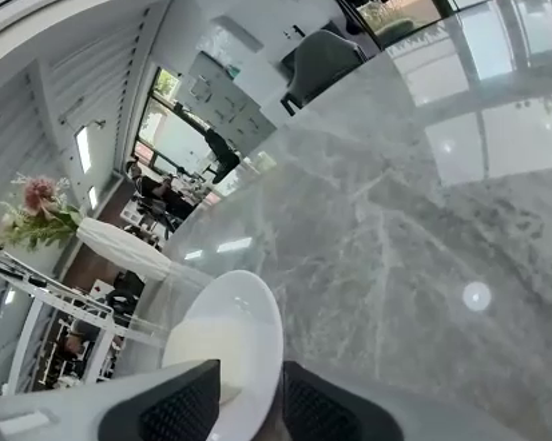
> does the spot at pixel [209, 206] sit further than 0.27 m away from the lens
yes
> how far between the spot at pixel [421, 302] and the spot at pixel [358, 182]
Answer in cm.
9.8 cm
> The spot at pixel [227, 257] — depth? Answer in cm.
22.9 cm
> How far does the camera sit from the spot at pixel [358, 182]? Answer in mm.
151 mm
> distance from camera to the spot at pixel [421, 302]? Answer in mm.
76 mm
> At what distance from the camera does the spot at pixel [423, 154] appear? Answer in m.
0.123 m
